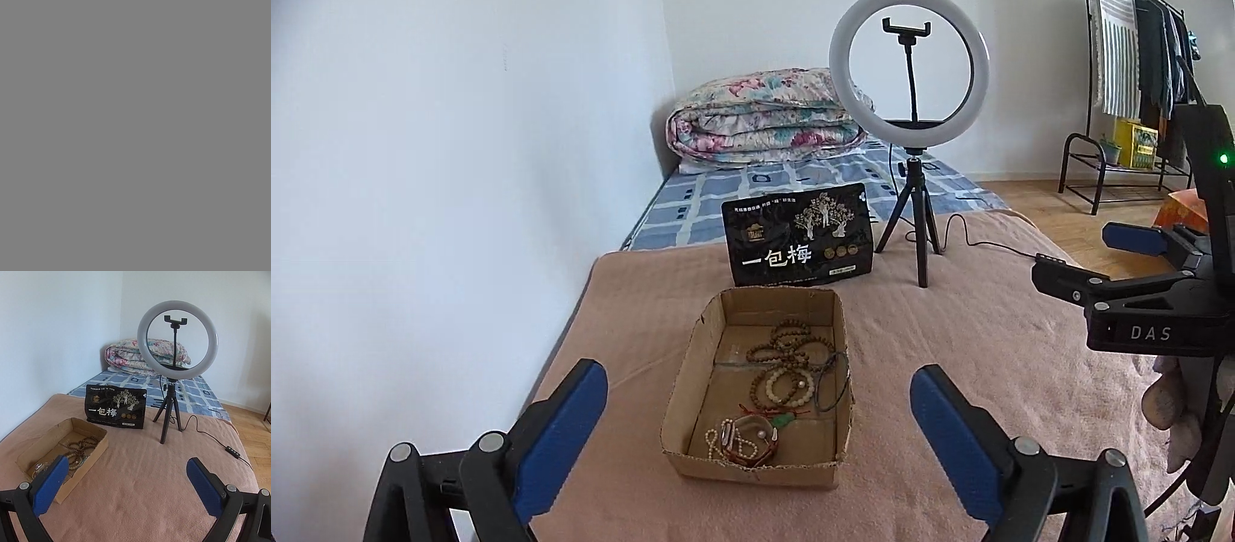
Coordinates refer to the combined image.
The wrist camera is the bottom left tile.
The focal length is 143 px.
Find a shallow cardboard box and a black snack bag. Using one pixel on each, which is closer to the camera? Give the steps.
Shallow cardboard box: pixel (90, 458), depth ≈ 34.9 cm
Black snack bag: pixel (117, 409), depth ≈ 53.3 cm
Comparison: 34.9 < 53.3
Answer: shallow cardboard box
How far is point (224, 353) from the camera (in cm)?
126.7
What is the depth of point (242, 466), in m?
0.354
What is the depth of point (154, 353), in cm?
107.6
